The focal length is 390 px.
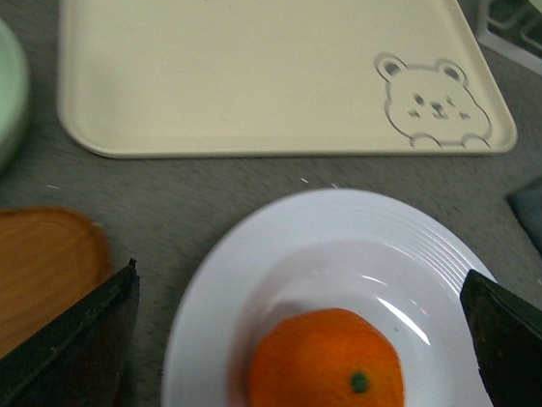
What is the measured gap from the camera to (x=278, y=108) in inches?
11.93

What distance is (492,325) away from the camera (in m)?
0.089

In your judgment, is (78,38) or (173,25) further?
(173,25)

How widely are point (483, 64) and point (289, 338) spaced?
360 mm

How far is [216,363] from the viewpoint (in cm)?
18.7

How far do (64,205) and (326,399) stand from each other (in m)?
0.179

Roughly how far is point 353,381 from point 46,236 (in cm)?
17.2

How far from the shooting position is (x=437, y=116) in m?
0.354

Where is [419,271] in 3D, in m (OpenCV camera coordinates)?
(0.095, 0.043, 0.248)

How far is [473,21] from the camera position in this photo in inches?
17.42

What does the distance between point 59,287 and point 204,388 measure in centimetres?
9.2

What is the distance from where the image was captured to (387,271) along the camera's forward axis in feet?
0.811

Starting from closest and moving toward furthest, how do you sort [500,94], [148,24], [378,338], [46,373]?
[46,373] → [378,338] → [148,24] → [500,94]

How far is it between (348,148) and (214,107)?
104 millimetres

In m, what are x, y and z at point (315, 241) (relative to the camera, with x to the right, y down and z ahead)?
(0.027, 0.023, 0.232)

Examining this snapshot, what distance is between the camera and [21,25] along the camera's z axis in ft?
0.857

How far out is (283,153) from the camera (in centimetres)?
27.6

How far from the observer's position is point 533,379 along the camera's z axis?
3.06 inches

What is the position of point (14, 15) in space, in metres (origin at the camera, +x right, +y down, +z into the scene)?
(-0.178, -0.130, 0.263)

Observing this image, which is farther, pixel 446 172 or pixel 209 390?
pixel 446 172

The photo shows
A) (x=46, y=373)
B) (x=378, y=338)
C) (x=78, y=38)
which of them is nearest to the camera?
(x=46, y=373)

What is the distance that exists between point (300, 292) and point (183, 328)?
0.253 feet

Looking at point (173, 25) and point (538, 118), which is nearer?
point (173, 25)
